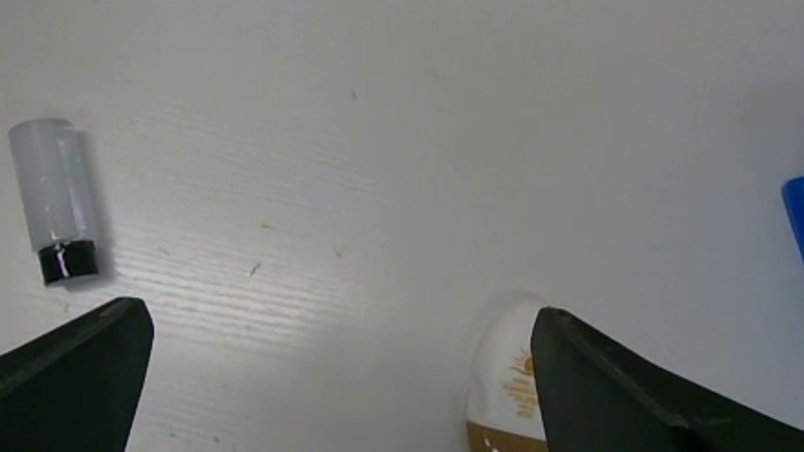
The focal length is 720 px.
Aligning the TCP with the white sponge requires a shift to the right.
The scene depth at the white sponge is 396 mm.
